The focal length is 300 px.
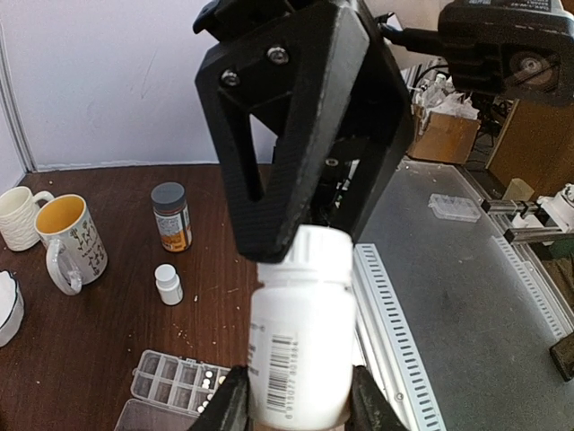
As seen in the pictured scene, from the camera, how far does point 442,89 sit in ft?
2.292

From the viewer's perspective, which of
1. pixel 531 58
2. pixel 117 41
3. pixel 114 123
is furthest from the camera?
pixel 114 123

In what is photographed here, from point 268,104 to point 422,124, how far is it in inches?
30.19

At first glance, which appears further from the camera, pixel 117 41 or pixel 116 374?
pixel 117 41

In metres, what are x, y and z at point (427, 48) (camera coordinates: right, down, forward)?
(0.050, -0.067, 0.094)

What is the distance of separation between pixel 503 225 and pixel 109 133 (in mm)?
1025

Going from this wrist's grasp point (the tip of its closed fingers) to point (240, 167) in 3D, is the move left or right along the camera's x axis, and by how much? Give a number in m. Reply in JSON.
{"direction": "left", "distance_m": 0.019}

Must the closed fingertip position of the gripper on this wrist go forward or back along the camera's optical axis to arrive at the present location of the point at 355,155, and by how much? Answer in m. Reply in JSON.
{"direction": "forward", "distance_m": 0.029}

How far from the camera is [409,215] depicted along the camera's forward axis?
2.056ft

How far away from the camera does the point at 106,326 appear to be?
0.355 m

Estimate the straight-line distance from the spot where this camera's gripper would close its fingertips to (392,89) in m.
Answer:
0.115

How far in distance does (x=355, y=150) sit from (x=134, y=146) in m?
0.717

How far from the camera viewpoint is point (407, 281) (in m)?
0.490

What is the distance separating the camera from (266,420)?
0.071m

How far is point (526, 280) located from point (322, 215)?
2.144 feet

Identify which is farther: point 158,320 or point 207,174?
point 207,174

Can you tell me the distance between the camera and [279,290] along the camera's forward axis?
8.1cm

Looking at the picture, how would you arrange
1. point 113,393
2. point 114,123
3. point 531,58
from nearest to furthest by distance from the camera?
point 531,58 → point 113,393 → point 114,123

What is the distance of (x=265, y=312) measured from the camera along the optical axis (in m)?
0.081

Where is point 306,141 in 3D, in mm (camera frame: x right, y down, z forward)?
(3, -22, 79)

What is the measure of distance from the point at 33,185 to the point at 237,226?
77.6cm

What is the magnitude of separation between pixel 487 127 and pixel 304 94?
13.733ft

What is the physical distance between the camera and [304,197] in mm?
82

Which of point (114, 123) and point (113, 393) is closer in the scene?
point (113, 393)

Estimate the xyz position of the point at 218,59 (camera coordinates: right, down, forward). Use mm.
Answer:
(-30, -65, 104)

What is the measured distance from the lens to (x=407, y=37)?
0.322 ft

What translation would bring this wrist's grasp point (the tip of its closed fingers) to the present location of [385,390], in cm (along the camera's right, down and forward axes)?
(11.7, 16.5, 25.3)
